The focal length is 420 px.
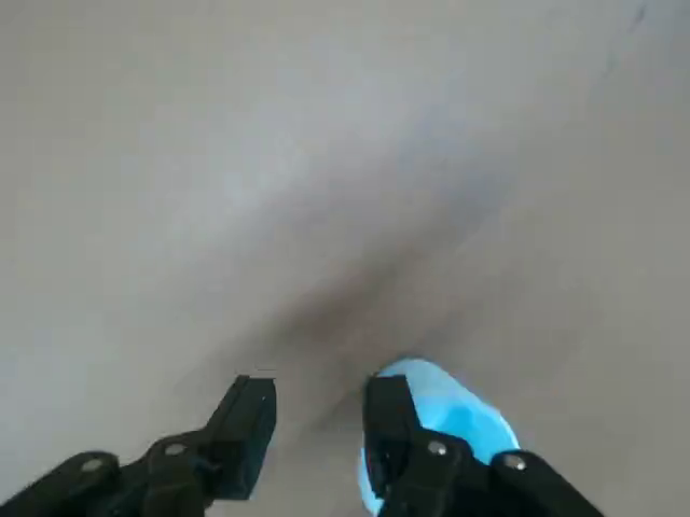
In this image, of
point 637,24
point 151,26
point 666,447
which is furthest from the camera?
point 666,447

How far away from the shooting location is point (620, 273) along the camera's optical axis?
272 mm

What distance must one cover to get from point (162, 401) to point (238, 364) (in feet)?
0.17

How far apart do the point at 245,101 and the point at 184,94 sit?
3.4 centimetres

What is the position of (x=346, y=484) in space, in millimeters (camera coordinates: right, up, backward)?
(-1, -148, -277)

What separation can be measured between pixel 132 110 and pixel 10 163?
2.94 inches

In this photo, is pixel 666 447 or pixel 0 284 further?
pixel 666 447

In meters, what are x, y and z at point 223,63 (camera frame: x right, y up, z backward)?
(-0.071, 0.114, -0.236)

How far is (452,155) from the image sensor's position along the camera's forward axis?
253 millimetres

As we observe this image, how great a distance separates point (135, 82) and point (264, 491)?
26.5cm

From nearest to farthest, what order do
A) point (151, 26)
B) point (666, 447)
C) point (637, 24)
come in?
point (151, 26) → point (637, 24) → point (666, 447)

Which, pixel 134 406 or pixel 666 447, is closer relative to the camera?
pixel 134 406

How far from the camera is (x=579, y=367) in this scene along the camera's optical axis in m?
0.28

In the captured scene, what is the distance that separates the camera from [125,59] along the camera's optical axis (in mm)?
232

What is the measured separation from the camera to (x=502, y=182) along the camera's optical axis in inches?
10.15

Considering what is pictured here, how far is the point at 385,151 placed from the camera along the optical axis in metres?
0.25

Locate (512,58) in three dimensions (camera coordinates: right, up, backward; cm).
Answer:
(9.9, 12.3, -24.8)

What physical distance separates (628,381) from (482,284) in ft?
0.42

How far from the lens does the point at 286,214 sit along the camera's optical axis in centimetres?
25.0

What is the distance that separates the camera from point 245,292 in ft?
0.83

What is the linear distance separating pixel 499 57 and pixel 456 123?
0.05 m

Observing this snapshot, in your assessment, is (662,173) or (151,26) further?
(662,173)

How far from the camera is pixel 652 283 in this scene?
0.902ft
